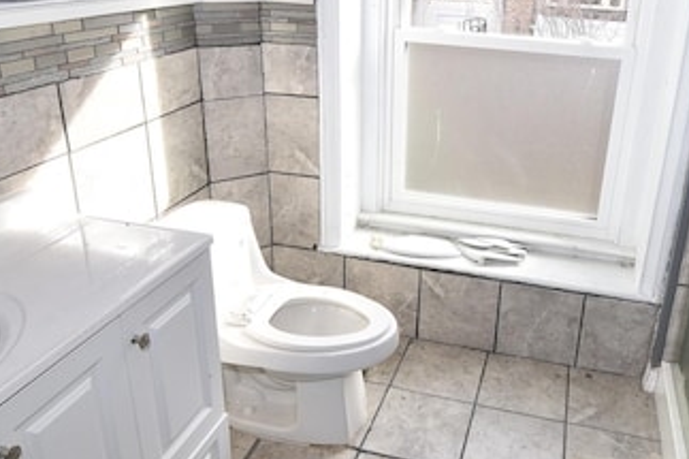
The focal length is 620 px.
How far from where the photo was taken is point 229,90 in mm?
2085

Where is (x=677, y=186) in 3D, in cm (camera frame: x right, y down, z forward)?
(102, -13, 178)

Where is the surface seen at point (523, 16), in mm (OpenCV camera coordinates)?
(619, -734, 2017)

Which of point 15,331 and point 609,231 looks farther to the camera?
point 609,231

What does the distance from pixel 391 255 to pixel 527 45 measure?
90 centimetres

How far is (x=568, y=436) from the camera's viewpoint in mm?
1944

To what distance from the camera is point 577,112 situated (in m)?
2.09

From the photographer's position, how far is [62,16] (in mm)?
1495

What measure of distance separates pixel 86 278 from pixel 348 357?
71cm

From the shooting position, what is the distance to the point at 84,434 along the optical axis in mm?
1239

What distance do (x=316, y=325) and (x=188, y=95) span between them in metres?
0.82

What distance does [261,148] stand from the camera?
88.0 inches

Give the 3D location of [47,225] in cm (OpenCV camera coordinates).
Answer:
(-66, -2, 156)

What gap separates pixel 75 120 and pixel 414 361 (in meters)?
1.35

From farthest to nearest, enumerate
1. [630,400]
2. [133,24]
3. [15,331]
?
[630,400]
[133,24]
[15,331]

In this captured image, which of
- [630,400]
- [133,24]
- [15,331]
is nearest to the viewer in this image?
[15,331]

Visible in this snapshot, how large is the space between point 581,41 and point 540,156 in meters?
0.44

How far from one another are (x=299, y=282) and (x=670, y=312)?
1283 millimetres

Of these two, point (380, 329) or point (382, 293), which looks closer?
point (380, 329)

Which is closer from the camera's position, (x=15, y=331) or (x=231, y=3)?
(x=15, y=331)

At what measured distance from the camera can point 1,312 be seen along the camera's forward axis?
48.7 inches

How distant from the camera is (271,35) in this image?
80.8 inches

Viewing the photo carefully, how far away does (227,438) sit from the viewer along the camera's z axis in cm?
171
